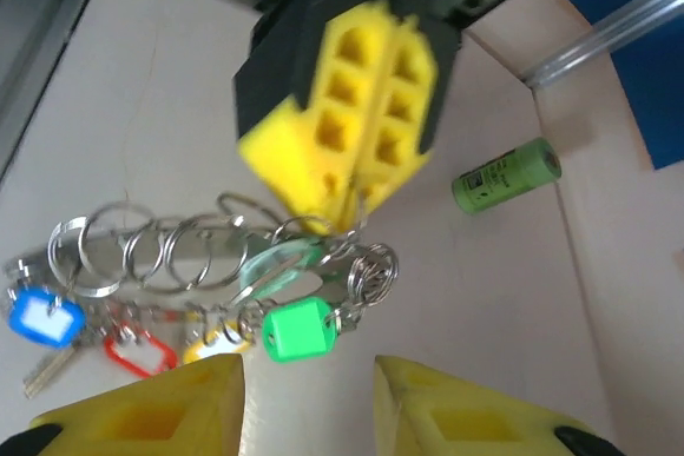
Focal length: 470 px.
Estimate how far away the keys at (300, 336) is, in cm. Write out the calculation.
True span ≈ 2.0 cm
Opposite edges: (292, 303), (306, 358)
Span in the image = √((306 − 292)² + (358 − 303)²) = 57 px
Distance from the camera = focal length × true span / span in the image = 470 × 2.0 / 57 = 16.5 cm
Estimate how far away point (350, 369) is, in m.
0.36
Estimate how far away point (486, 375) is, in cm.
45.7
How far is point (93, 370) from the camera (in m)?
0.25
